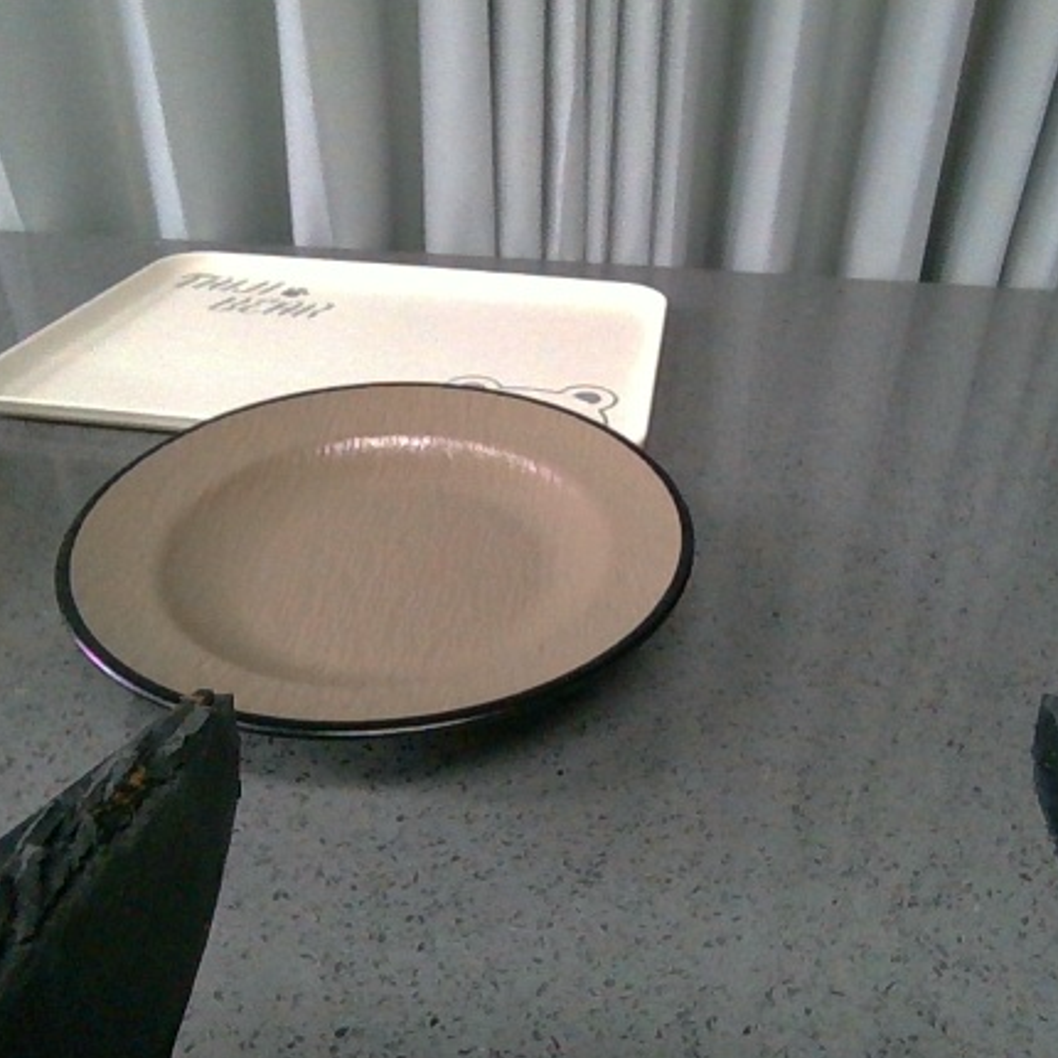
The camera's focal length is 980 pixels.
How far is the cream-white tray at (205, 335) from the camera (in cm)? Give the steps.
Physical span ≈ 38.6 cm
Edge pixels: (29, 337), (658, 350)
Span in pixels = √((658 - 29)² + (350 - 337)²) = 629 px
Depth = focal length × physical span / span in pixels = 980 × 38.6 / 629 = 60.1 cm
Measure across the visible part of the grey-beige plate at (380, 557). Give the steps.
Physical span ≈ 21.2 cm
Edge pixels: (60, 559), (690, 559)
Span in pixels = 690 - 60 = 630 px
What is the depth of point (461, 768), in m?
0.312
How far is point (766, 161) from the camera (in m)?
0.735
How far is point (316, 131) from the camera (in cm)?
73.2
